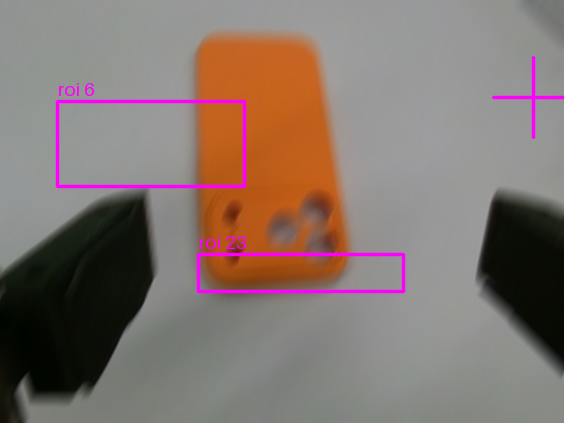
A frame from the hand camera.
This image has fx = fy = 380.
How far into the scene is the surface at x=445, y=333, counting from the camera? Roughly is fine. 20 centimetres
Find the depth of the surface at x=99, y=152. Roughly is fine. 21 centimetres
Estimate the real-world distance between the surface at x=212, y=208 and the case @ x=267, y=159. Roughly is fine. 4 centimetres
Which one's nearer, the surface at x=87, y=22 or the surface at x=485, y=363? the surface at x=485, y=363
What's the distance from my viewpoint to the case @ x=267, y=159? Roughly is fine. 21 centimetres
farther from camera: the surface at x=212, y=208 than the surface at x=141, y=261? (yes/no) yes
